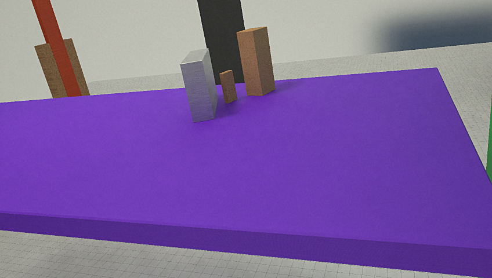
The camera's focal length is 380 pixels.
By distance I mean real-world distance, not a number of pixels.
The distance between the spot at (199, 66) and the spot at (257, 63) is 143 millimetres.
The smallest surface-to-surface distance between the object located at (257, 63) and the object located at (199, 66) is 61 millimetres.
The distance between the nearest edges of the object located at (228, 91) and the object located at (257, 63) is 25 millimetres.
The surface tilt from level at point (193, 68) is 90°.
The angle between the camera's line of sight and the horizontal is 21°.
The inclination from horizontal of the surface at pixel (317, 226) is 0°.
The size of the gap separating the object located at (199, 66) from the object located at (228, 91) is 16 millimetres.
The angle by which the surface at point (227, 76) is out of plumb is 1°.
